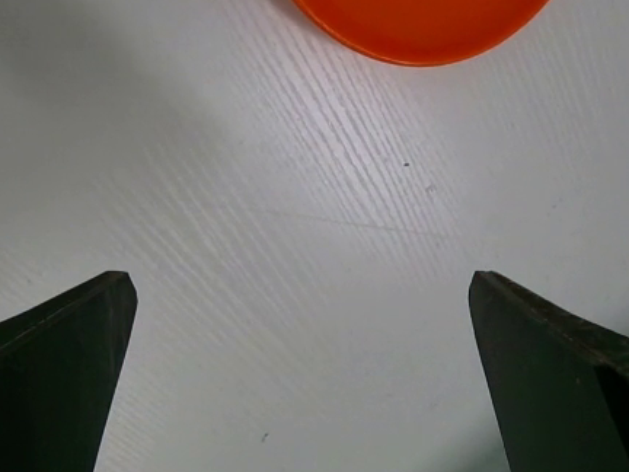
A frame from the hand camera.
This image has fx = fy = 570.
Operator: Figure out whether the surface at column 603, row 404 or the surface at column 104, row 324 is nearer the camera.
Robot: surface at column 603, row 404
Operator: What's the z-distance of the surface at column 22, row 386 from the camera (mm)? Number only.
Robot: 98
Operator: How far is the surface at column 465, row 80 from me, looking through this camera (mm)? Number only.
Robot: 251
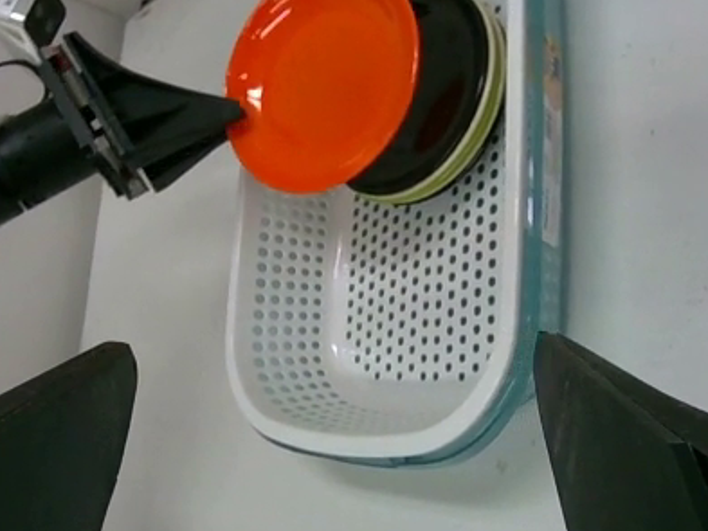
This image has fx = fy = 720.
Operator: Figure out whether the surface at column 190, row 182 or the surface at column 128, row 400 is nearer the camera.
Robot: surface at column 128, row 400
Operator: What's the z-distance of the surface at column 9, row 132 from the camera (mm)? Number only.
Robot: 442
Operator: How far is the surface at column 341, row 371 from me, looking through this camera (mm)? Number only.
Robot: 525
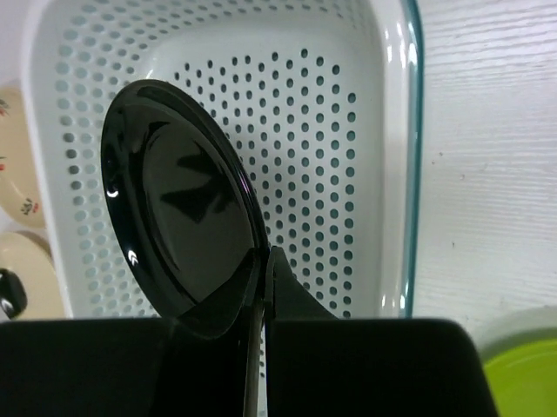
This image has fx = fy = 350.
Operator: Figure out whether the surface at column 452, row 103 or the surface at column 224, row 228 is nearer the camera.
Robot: surface at column 224, row 228
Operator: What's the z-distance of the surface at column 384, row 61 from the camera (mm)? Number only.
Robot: 132
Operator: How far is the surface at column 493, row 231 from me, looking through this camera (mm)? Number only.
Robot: 208
